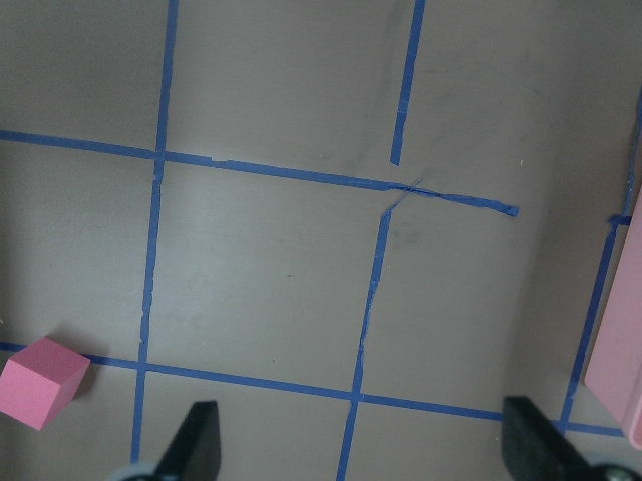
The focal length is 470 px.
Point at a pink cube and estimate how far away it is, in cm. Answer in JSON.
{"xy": [41, 378], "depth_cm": 46.0}
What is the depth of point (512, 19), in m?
0.45
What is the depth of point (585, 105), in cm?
46.0
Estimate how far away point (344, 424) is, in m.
0.52
